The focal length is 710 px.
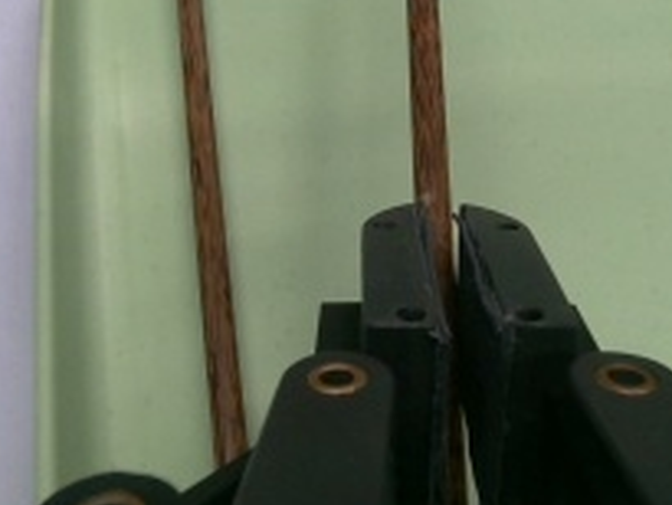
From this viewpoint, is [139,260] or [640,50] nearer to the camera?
[139,260]

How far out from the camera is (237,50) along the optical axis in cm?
18.1

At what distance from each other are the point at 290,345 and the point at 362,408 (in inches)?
2.79

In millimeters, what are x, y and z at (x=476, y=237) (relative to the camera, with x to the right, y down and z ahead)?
(19, -2, 95)

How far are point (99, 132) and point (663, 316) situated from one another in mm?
130

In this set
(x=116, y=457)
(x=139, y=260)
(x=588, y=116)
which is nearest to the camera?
(x=116, y=457)

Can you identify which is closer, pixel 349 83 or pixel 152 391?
pixel 152 391

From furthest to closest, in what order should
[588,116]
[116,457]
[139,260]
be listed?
[588,116]
[139,260]
[116,457]

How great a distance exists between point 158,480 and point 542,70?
15.6cm

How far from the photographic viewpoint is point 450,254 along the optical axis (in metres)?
0.105

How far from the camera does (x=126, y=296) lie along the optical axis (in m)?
0.142

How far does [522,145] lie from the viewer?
170 millimetres

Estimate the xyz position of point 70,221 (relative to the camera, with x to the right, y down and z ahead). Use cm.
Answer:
(-5.3, -0.6, 14.6)

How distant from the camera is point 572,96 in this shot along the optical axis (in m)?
0.180

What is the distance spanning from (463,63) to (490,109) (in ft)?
0.056

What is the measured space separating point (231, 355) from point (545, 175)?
0.276 feet

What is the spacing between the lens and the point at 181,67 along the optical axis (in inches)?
6.93

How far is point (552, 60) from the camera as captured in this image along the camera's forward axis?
7.34 inches

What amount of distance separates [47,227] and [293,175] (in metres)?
0.053

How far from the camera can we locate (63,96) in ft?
0.526

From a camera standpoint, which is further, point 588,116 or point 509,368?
point 588,116

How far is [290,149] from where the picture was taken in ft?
0.539

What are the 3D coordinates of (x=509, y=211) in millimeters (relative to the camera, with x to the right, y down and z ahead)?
(39, -9, 159)
